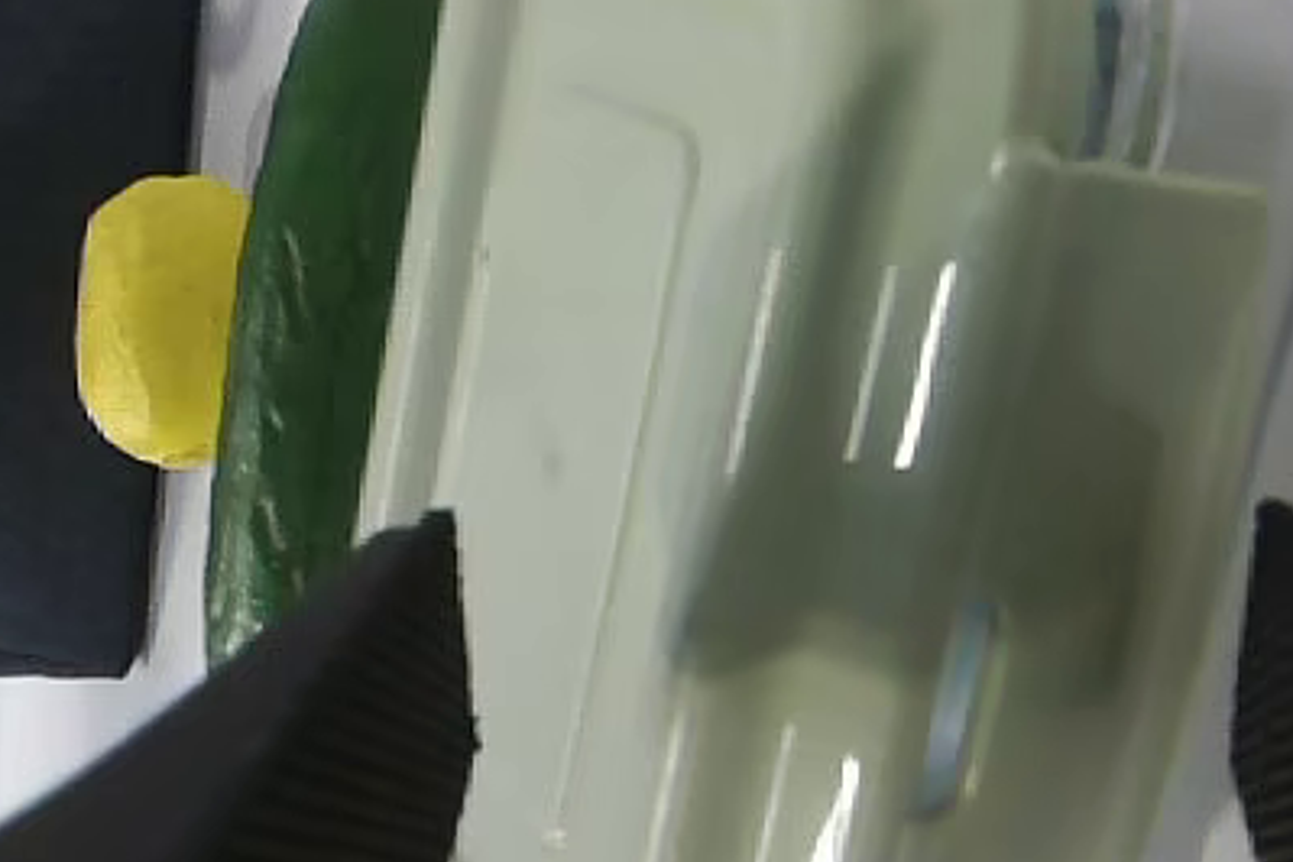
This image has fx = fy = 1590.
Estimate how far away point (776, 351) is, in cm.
12.4
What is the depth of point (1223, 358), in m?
0.125
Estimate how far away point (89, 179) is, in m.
0.432
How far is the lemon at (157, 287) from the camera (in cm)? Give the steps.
Real span: about 6.5 cm
Edge pixels: (135, 454), (172, 181)
Span in pixels = sqrt((172 - 135)^2 + (454 - 181)^2) = 275 px
Distance = focal length * real span / span in pixels = 1590 * 6.5 / 275 = 37.6 cm
